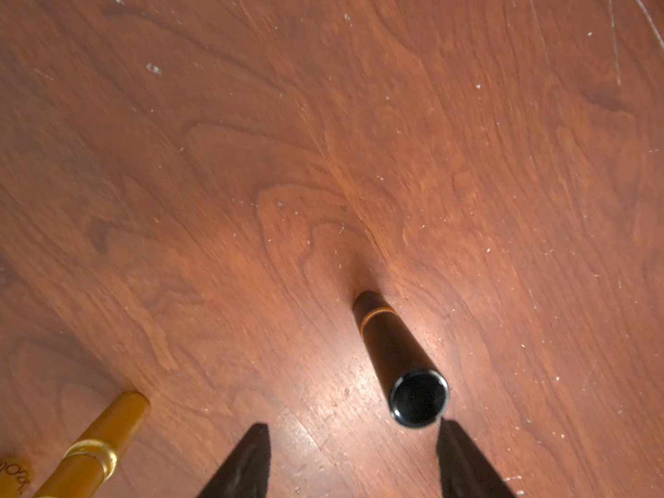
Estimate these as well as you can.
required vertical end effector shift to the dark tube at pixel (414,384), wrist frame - 0.006 m up
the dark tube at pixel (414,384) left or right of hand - right
